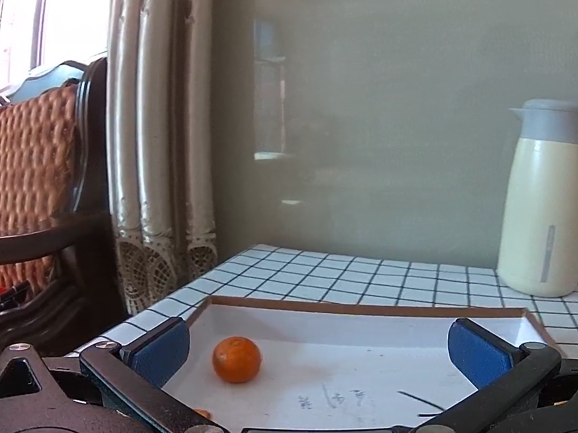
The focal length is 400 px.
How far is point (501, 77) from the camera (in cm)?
56.0
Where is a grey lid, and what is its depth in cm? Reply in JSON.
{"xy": [552, 121], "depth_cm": 44.5}
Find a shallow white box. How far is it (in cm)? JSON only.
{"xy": [368, 310], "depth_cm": 37.7}
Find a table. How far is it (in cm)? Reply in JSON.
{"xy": [373, 279], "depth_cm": 57.3}
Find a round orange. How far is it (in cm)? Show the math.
Location: (236, 359)
Edge pixels: (211, 360), (262, 360)
Span in pixels = 262 − 211 = 51 px
True span ≈ 4.3 cm
Distance = focal length × true span / span in pixels = 400 × 4.3 / 51 = 33.7 cm
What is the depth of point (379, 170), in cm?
65.9
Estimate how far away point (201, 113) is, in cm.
66.5
